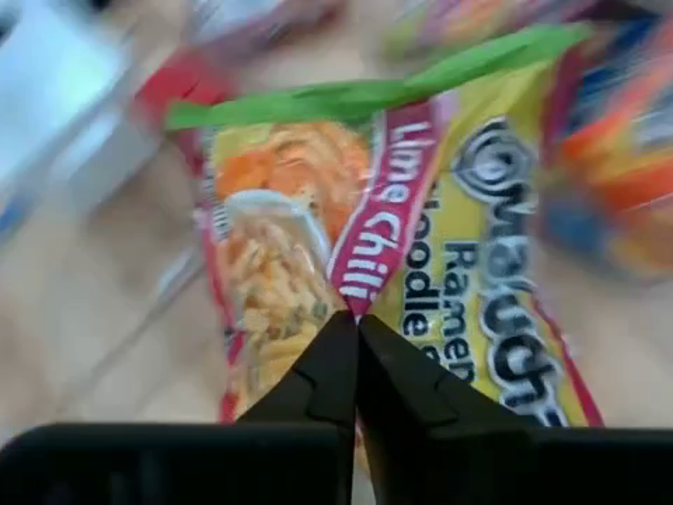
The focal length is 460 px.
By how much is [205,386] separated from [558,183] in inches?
10.36

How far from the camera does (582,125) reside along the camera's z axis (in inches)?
9.05

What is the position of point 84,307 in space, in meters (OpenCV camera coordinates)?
(-0.205, 0.045, 0.359)

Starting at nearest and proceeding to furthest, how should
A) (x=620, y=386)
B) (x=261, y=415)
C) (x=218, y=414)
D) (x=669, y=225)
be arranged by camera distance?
(x=261, y=415) < (x=669, y=225) < (x=620, y=386) < (x=218, y=414)

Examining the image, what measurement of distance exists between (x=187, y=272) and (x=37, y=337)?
0.457 feet

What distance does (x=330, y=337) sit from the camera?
0.089m

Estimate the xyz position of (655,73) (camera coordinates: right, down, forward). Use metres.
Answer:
(0.145, -0.082, 0.213)

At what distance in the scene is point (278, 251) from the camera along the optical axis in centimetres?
12.4

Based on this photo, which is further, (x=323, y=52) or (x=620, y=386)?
(x=323, y=52)

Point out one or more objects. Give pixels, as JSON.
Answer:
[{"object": "noodle packet", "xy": [417, 209]}]

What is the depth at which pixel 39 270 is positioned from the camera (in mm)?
382

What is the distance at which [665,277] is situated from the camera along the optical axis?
285 mm

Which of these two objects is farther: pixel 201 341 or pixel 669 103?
pixel 201 341

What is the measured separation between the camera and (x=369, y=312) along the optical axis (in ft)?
0.357

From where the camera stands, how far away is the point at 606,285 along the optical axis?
290 mm

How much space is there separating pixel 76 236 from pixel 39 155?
0.297 ft

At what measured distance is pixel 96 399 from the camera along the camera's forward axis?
0.331m

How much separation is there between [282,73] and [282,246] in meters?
0.319
